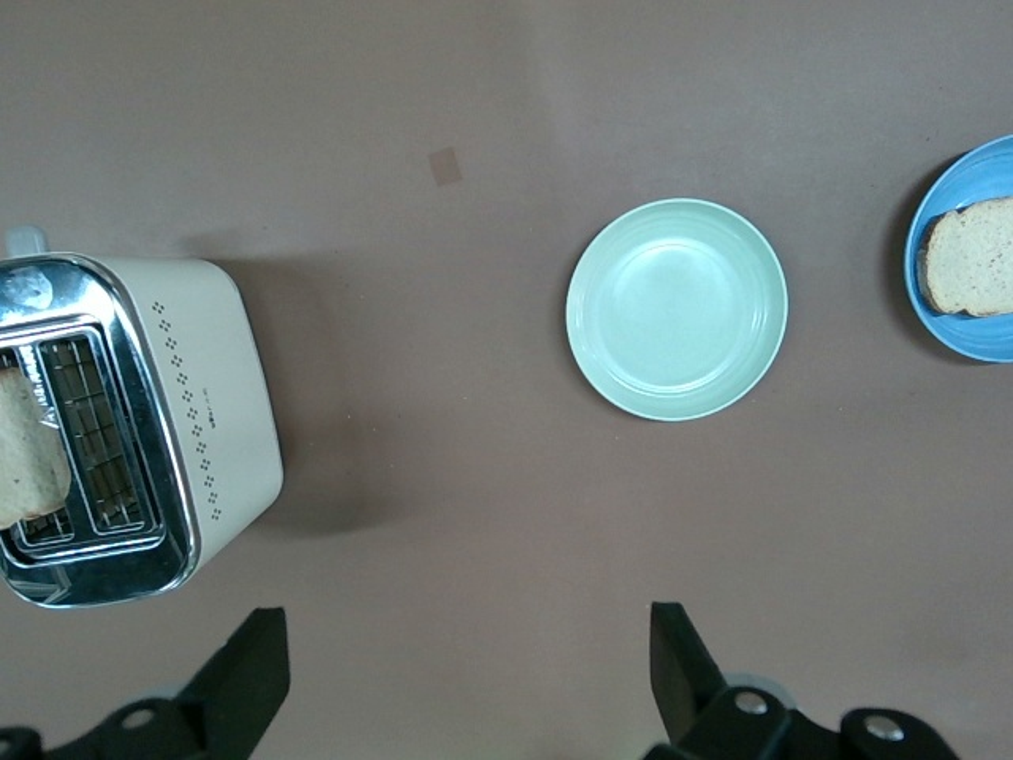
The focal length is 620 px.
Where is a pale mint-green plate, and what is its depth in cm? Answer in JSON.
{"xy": [676, 301], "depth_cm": 57.1}
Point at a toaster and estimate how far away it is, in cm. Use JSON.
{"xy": [132, 349], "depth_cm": 40.8}
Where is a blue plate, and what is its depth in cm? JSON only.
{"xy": [983, 174], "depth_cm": 54.1}
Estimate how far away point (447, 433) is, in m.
0.60
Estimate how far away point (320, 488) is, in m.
0.62
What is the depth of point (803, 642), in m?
0.64
